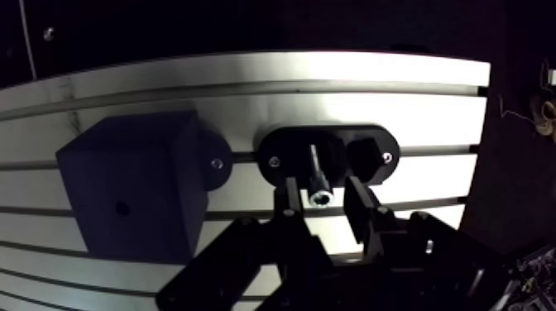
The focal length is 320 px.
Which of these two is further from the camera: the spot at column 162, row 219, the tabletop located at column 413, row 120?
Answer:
Looks like the tabletop located at column 413, row 120.
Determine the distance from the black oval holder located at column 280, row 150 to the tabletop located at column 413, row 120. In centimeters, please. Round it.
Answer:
My estimate is 10 cm.
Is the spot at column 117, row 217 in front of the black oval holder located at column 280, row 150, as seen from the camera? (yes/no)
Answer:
Yes
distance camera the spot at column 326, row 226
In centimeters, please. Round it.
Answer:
Roughly 26 cm.
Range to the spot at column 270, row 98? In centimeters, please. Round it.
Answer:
The depth is 21 cm.
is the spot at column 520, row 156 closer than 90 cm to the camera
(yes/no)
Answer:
No
